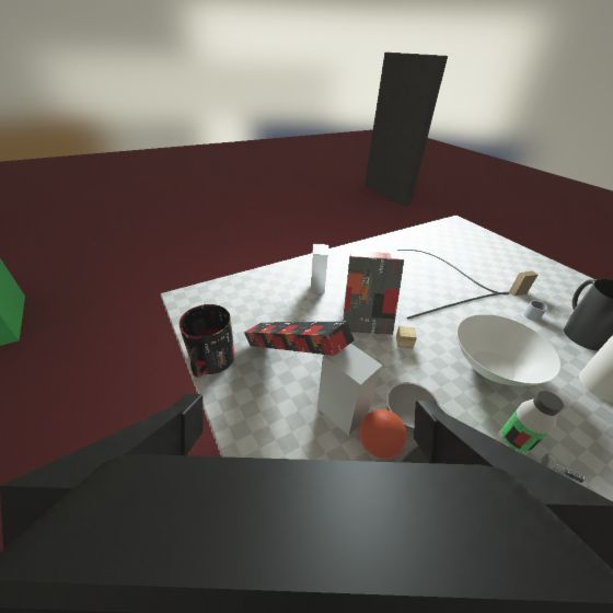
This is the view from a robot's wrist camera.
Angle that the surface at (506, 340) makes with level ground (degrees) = 48
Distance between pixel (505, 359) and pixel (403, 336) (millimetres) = 203
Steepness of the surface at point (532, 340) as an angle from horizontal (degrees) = 59
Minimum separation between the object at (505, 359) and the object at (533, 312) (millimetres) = 131
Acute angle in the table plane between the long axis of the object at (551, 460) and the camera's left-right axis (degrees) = 31
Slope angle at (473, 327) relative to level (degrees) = 54
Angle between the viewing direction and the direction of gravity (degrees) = 51
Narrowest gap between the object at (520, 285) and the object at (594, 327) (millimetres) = 80
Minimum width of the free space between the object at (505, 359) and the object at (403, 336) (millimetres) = 71
